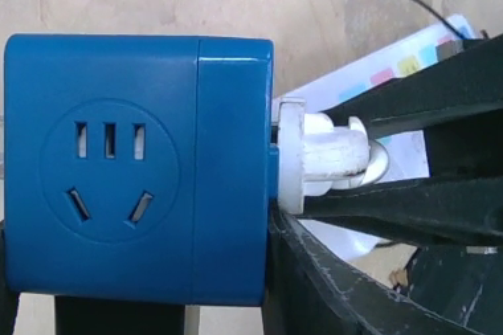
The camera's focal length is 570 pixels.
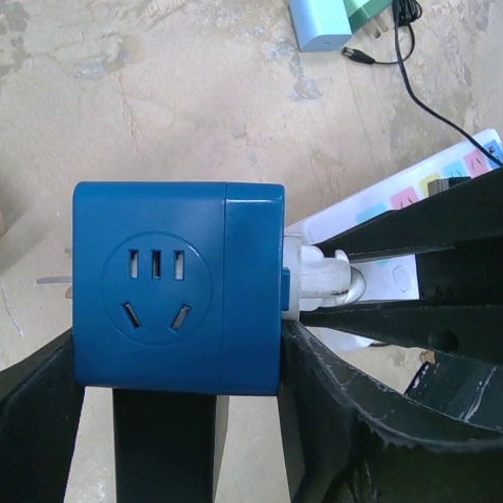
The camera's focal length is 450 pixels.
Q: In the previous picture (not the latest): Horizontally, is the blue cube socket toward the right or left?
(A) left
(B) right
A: A
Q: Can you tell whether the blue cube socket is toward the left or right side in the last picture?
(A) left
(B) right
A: A
